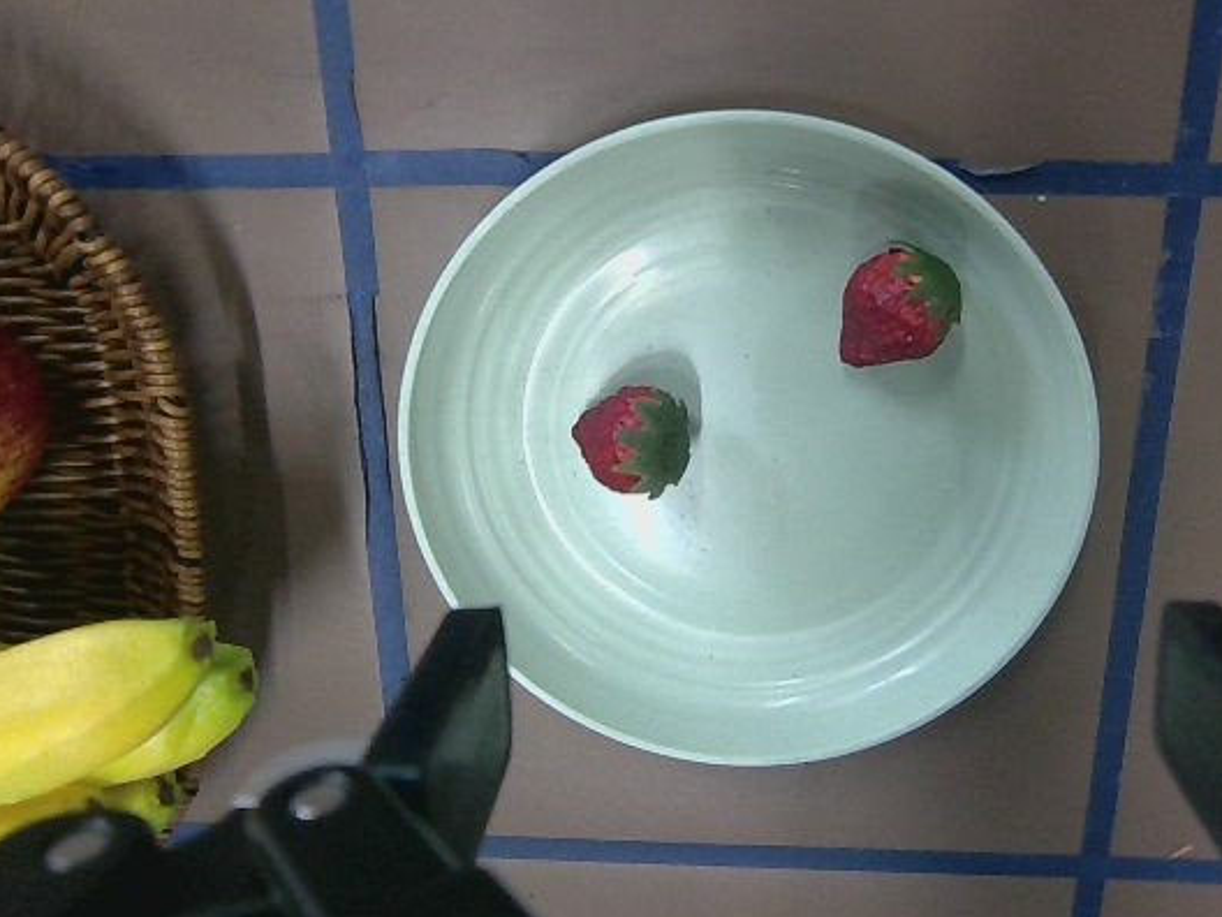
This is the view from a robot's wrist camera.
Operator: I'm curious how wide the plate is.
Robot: ~19.6 cm
